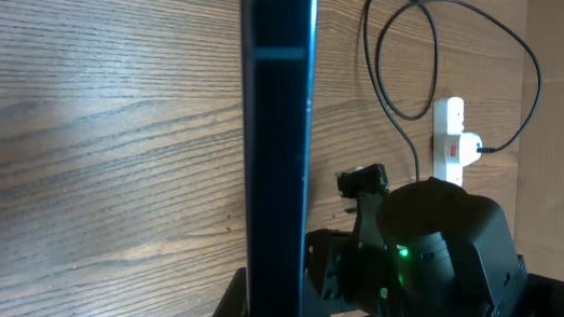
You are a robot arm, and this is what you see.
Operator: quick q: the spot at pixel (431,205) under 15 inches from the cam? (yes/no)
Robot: Yes.
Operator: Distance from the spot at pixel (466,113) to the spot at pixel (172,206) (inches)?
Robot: 22.2 inches.
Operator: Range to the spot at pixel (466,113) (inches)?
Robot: 25.4 inches.
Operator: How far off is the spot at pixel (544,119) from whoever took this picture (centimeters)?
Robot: 79.2 centimeters.
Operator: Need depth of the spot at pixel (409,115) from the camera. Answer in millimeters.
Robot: 527 millimeters.
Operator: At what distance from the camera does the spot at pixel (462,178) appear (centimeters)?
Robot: 59.9 centimeters.
